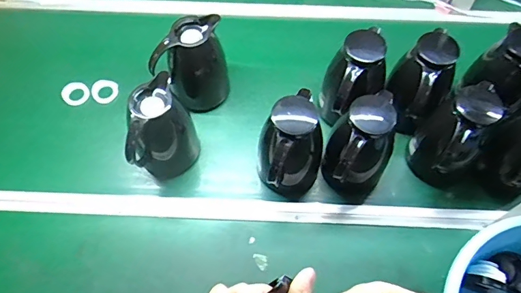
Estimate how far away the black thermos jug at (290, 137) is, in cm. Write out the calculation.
Edge pixels: (303, 88), (285, 197)
Real size ≈ 21.5 cm
Apparent size = √((303 − 285)² + (197 − 88)²) = 110 px
Focal length ≈ 440 px
Depth = focal length × real size ÷ apparent size = 440 × 21.5 ÷ 110 = 86.0 cm
